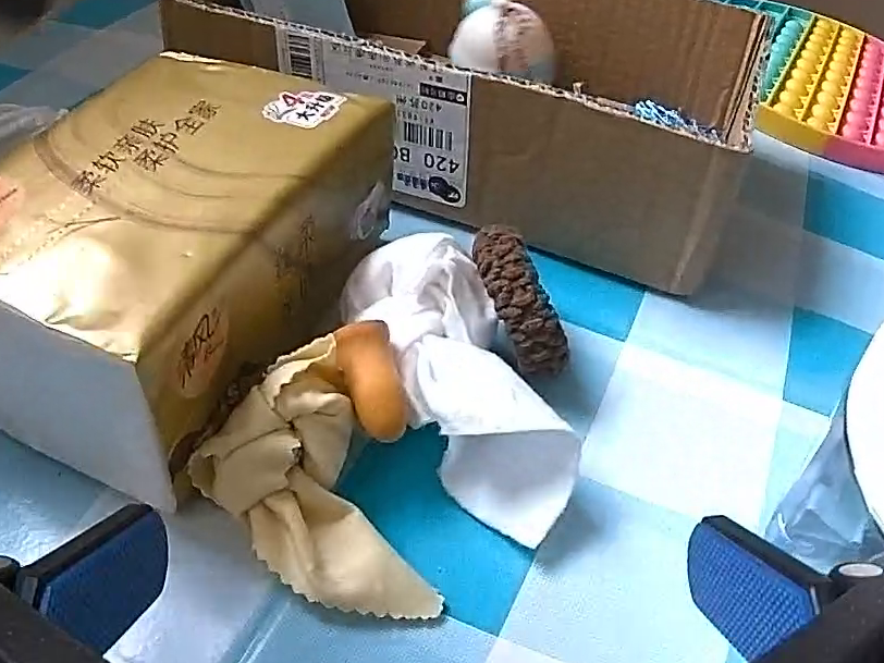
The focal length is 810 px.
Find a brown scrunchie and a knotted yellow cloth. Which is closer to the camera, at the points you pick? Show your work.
Brown scrunchie: at (519, 296), depth ≈ 22.3 cm
Knotted yellow cloth: at (296, 455), depth ≈ 19.4 cm
Depths: 19.4 < 22.3
Closer: knotted yellow cloth
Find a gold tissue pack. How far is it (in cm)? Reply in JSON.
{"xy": [133, 258], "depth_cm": 18.4}
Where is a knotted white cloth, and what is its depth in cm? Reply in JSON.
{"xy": [459, 345], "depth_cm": 21.1}
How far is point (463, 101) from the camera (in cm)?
26.1
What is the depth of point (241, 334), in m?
0.204
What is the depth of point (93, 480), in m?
0.209
